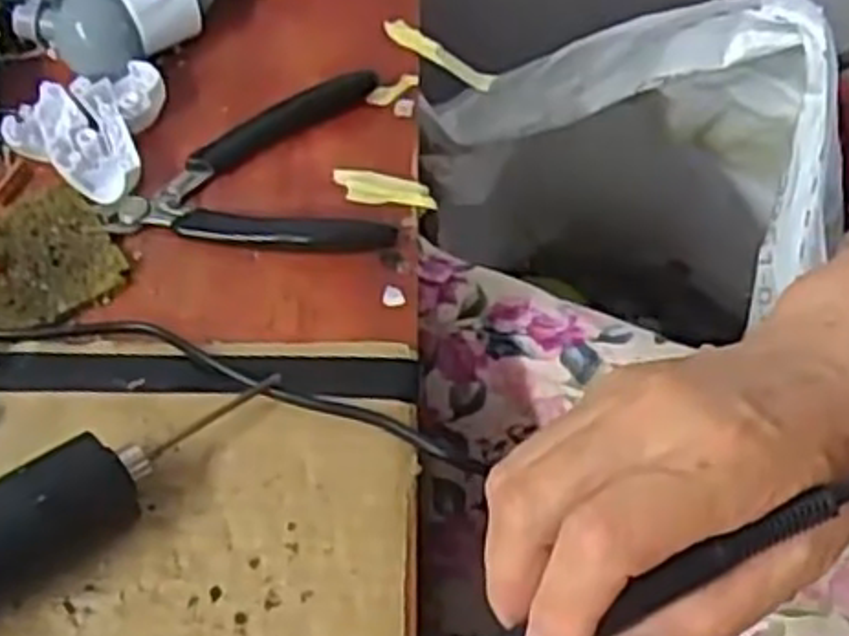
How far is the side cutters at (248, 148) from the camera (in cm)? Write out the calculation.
Edge pixels: (104, 225), (376, 75)
True size ≈ 12.2 cm
Apparent size = √((376 - 104)² + (225 - 75)²) = 311 px
Focal length ≈ 1090 px
Depth = focal length · true size / apparent size = 1090 · 12.2 / 311 = 42.8 cm
